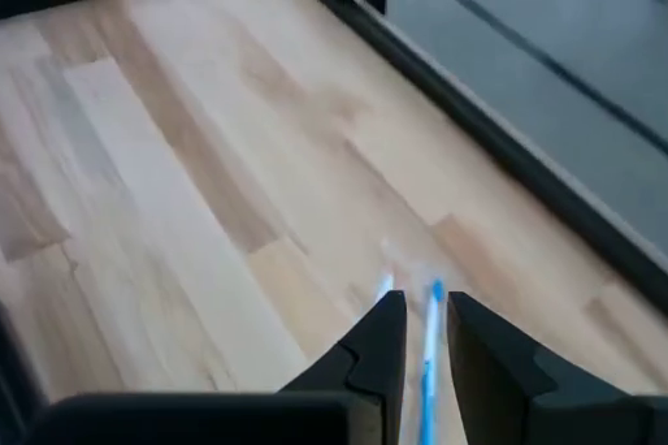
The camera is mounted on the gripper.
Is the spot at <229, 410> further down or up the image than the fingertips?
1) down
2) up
1) down
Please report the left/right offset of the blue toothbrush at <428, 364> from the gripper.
Right by 1.7 cm.
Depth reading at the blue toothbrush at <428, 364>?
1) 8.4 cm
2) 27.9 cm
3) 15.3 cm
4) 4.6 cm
2) 27.9 cm
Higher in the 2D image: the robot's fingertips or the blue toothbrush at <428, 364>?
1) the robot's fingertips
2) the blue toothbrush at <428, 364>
1) the robot's fingertips
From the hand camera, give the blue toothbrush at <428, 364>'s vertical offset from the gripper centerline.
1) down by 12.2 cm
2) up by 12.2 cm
1) down by 12.2 cm
